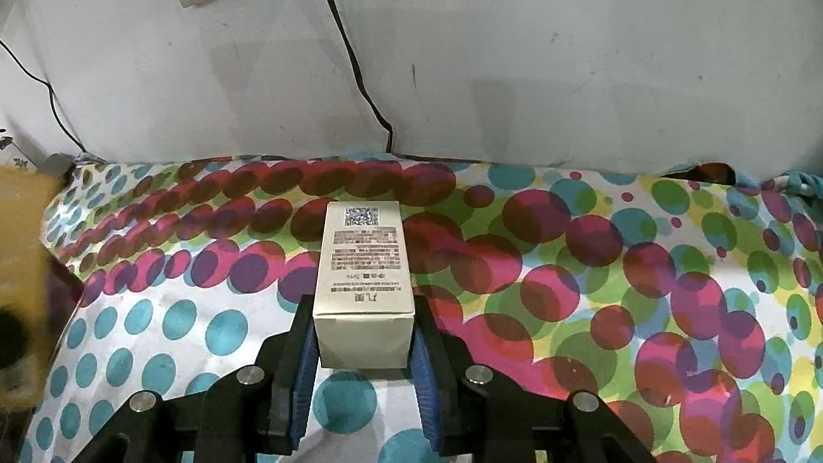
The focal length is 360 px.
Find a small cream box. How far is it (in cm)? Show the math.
Pixel: (363, 278)
Edge pixels: (316, 284), (411, 284)
Apparent size = 411 - 316 = 95 px
True size: about 2.8 cm
Depth = focal length * true size / apparent size = 360 * 2.8 / 95 = 10.6 cm
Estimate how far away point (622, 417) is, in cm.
8.4
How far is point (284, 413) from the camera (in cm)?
6.9
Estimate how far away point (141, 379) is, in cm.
14.5
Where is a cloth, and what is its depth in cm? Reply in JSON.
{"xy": [627, 315], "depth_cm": 10.7}
